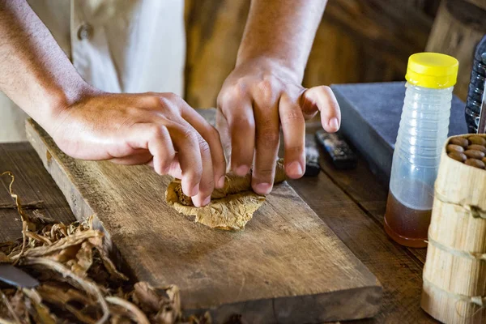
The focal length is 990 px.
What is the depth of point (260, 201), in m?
1.012
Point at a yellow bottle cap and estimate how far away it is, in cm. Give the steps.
Position in the image: (432, 70)
Opposite edges: (407, 69), (457, 71)
Span in the image = sqrt((457 - 407)^2 + (71 - 69)^2) = 50 px
Real span: about 4.7 cm
Depth = focal length * real span / span in the image = 990 * 4.7 / 50 = 93.1 cm
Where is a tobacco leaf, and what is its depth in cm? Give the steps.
Position in the image: (223, 202)
Opposite edges: (176, 210), (285, 179)
Span in the image = sqrt((285 - 176)^2 + (210 - 179)^2) = 113 px
Real span: about 11.3 cm
Depth = focal length * real span / span in the image = 990 * 11.3 / 113 = 99.0 cm
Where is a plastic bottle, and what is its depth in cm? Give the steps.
Position in the image: (419, 147)
Opposite edges: (402, 244), (435, 53)
Span in the image = sqrt((435 - 402)^2 + (244 - 53)^2) = 194 px
Real span: about 18.9 cm
Depth = focal length * real span / span in the image = 990 * 18.9 / 194 = 96.4 cm
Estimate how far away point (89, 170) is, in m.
1.080
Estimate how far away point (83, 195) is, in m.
1.018
